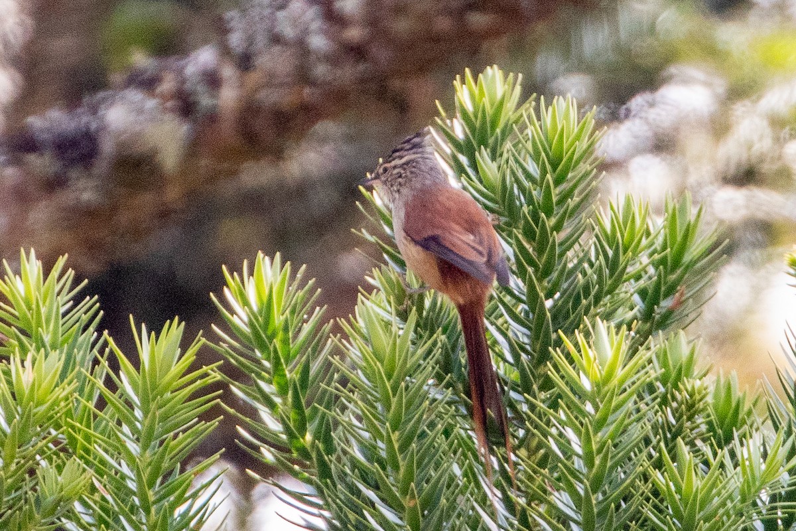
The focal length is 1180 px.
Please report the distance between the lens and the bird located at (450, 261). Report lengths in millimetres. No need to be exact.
roughly 466 mm
